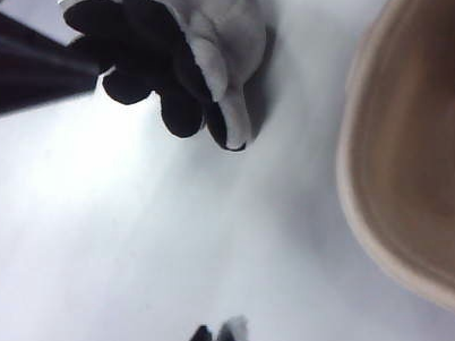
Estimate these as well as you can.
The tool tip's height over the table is 0.113 m.
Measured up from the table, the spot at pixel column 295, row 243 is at 0.000 m.
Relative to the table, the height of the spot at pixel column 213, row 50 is 0.059 m.
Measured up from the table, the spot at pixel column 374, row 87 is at 0.044 m.
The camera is 0.201 m above the table.
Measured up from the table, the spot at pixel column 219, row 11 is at 0.047 m.
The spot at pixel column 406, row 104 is 0.027 m above the table.
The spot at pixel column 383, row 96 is 0.039 m above the table.
